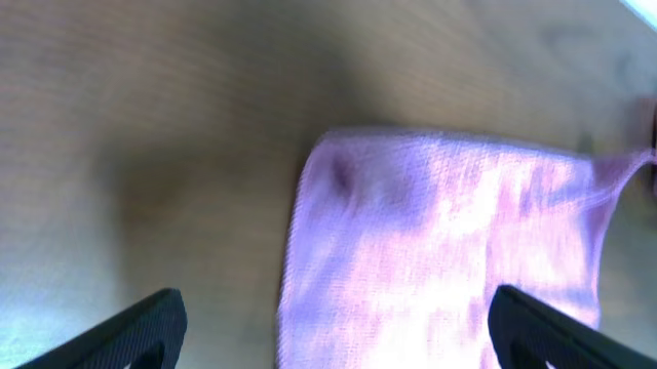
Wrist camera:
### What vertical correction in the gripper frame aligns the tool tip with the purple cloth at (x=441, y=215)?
down: 42 millimetres

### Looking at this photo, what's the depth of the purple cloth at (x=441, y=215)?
218 millimetres

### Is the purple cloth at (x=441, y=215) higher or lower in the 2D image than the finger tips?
higher

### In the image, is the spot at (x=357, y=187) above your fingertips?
yes

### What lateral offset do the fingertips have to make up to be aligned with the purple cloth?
right: 72 millimetres

